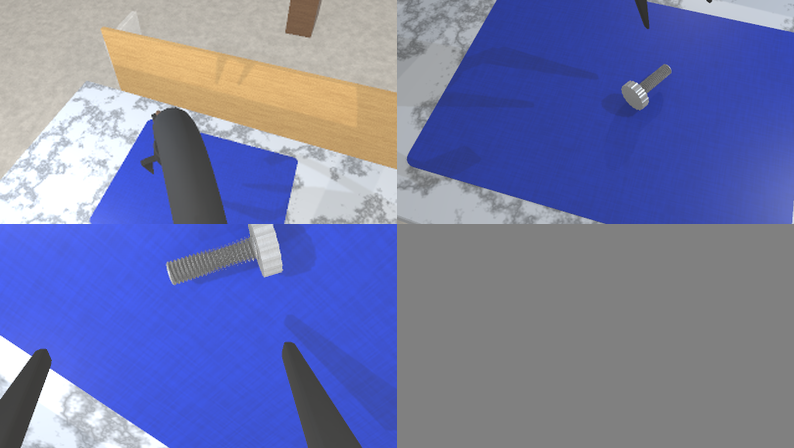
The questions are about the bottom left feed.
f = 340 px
Of the point at (192, 344) and the bolt located at (234, 253), the camera is farther from the point at (192, 344).
From the point at (10, 276) to the bolt located at (234, 253) it is 19.7 cm.
The depth of the point at (10, 276) is 29.3 cm.
Measured from the camera, the point at (156, 410) is 36.1 cm away.
The 3D distance between the point at (44, 434) and the point at (192, 344) comes to 20.3 cm.
